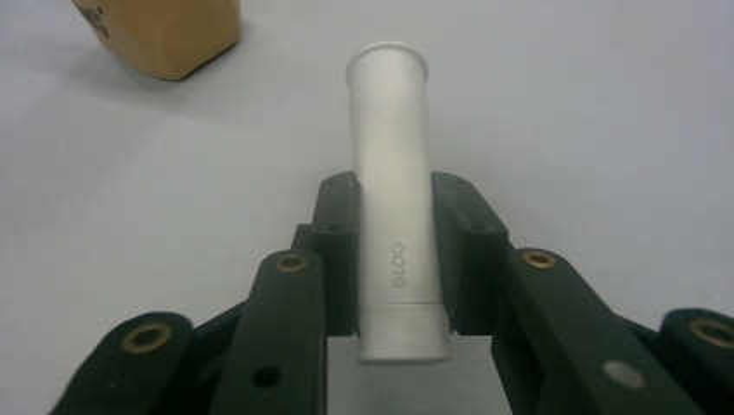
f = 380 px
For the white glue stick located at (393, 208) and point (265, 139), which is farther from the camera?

point (265, 139)

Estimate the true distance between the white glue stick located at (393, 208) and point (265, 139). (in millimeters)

108

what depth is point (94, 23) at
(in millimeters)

176

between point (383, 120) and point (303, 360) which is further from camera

point (383, 120)

